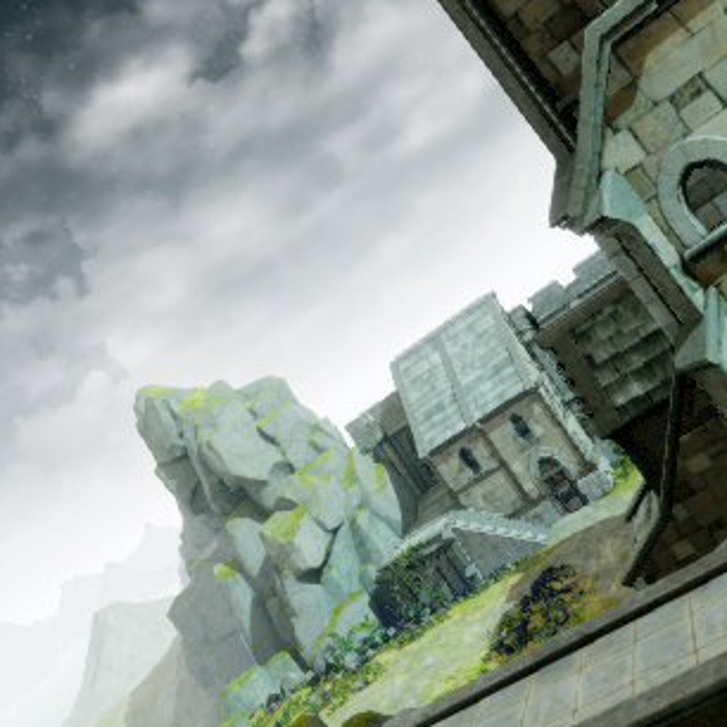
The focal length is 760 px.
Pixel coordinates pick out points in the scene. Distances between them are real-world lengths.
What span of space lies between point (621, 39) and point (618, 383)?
1317 cm

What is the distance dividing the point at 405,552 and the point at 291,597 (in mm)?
7745

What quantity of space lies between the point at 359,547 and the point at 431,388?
1109 cm

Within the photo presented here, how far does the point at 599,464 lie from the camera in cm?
4563

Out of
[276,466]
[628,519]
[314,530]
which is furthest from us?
[276,466]

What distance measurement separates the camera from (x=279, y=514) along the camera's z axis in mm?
51520

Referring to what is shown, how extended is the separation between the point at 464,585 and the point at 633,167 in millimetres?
40715

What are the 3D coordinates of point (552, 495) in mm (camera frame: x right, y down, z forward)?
(11377, 7576, 46481)

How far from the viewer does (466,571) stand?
46.2 m

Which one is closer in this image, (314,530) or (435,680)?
(435,680)

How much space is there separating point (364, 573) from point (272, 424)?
1165cm

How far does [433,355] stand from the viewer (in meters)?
50.6

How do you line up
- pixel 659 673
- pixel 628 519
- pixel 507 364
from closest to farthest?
pixel 659 673 → pixel 628 519 → pixel 507 364

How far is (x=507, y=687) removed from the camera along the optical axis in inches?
705

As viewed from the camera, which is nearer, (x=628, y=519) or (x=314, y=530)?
(x=628, y=519)

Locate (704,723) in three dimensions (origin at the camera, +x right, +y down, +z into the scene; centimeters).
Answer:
(554, 569, 1301)

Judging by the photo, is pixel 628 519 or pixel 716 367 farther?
pixel 628 519

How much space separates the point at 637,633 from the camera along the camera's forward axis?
633 inches

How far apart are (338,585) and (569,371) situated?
3244cm

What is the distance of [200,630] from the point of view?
241 ft

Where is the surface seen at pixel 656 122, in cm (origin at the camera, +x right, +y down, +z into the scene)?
(377, -309, 920)

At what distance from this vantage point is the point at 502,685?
17.9 metres

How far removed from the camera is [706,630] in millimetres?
14466
